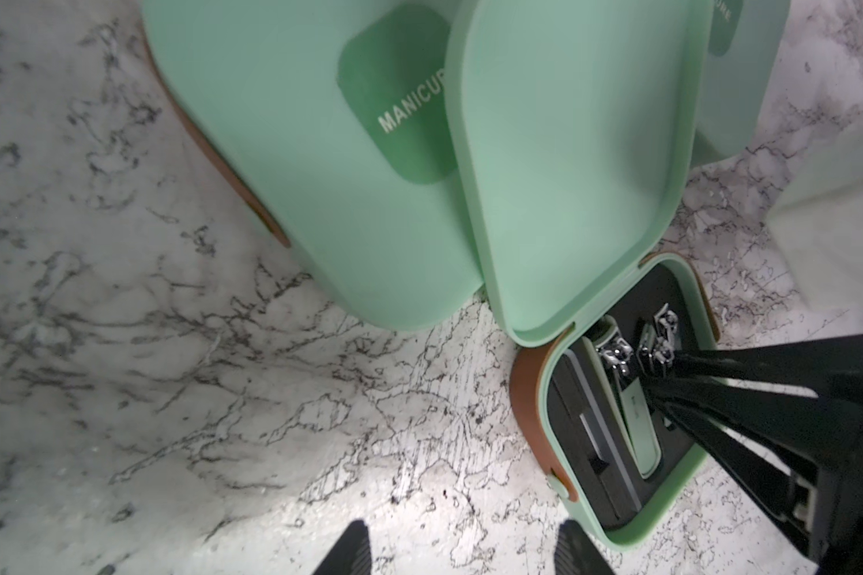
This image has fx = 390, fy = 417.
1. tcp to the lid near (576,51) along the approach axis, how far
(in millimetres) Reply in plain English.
In the gripper's forward direction, the gap from the tips to the lid near (576,51) measures 55mm.
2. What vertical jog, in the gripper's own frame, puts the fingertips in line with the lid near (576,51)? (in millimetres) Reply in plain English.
The TCP, moving up or down in the end effector's frame to center on the lid near (576,51), needs to go 101mm up.
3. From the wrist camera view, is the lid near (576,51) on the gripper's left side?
No.
